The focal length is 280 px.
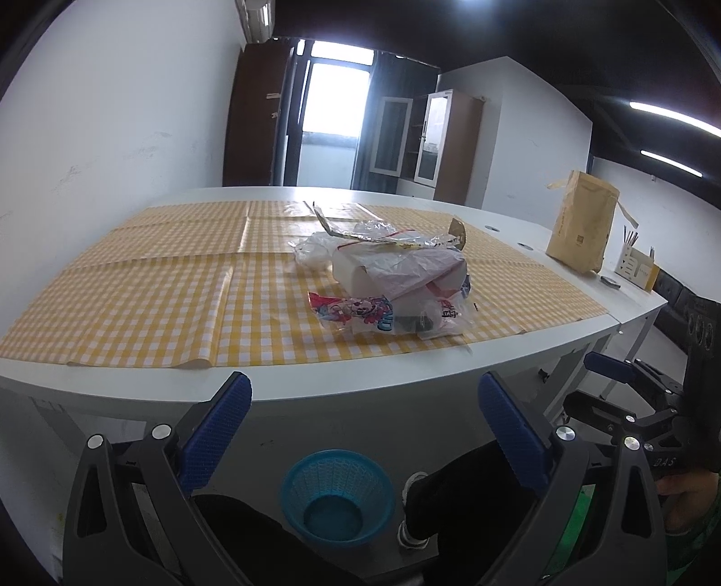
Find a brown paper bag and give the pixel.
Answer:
[582,225]

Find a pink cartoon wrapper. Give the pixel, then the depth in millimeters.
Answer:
(347, 311), 281 millimeters

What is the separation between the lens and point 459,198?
2711mm

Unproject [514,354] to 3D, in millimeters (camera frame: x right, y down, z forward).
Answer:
(193, 75, 303)

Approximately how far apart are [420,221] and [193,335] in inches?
30.51

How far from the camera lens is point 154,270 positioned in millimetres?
356

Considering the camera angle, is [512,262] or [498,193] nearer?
[512,262]

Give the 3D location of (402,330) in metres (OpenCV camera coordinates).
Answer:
(0.046, 0.041, 0.302)

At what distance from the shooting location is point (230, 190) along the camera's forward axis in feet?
3.374

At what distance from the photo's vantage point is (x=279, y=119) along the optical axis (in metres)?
2.195

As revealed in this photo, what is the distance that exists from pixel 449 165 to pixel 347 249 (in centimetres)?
266.3

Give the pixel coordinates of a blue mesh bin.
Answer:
(335, 494)

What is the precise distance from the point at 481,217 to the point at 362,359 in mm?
1253

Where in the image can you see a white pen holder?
[637, 266]

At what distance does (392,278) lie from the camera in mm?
302

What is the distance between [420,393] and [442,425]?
0.930 metres

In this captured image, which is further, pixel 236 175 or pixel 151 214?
pixel 236 175

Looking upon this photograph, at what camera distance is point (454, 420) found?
3.438ft

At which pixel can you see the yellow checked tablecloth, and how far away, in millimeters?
[157,280], 334 millimeters

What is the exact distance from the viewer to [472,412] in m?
1.089

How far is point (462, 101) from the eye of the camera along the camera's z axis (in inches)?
86.30

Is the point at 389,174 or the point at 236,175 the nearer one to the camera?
the point at 236,175
